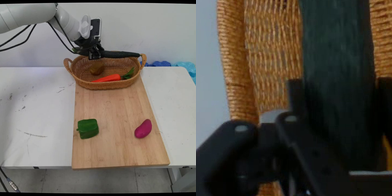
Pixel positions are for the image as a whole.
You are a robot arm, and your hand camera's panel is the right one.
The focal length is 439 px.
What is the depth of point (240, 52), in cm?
32.8
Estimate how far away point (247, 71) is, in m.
0.33
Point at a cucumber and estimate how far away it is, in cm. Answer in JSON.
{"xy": [331, 10], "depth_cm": 17.2}
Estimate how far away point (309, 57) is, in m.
0.18
